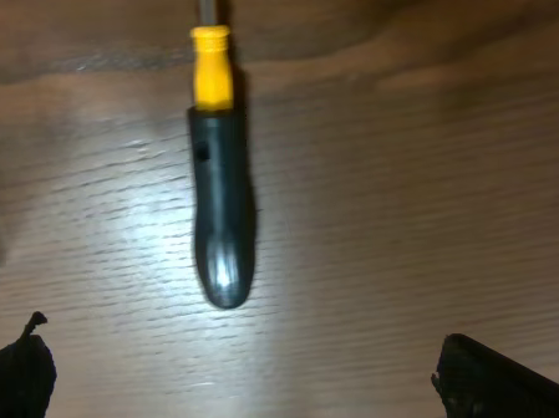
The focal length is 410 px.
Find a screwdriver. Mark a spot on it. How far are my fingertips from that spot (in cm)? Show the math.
Where the fingertips would meet: at (240, 370), depth ≈ 9.5 cm
Screwdriver: at (224, 238), depth ≈ 13.8 cm
Forward = object depth - fingertip depth = 13.8 - 9.5 = 4.3 cm
Right of the fingertips ≈ -0.5 cm
Down from the fingertips ≈ -2.9 cm
Total distance = √(forward² + right² + down²) = √(4.3² + (-0.5)² + (-2.9)²) = 5.2 cm
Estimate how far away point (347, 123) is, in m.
0.14
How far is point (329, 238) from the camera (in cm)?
16.1
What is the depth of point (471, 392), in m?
0.08
